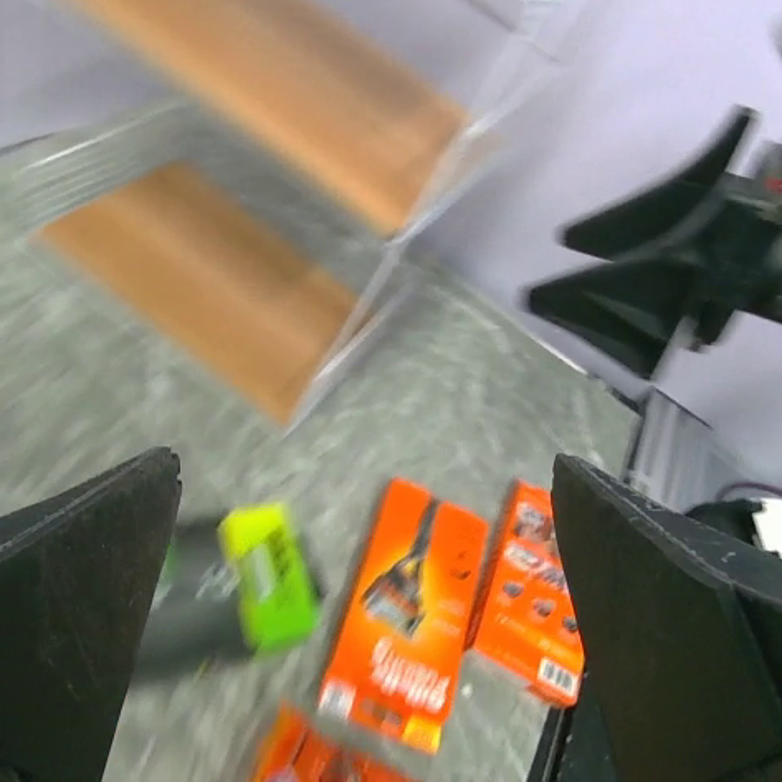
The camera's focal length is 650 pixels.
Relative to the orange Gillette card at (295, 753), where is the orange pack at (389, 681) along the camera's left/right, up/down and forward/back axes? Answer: 6.2 cm right, then 2.2 cm up, then 5.6 cm forward
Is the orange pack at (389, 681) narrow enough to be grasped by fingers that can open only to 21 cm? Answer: yes
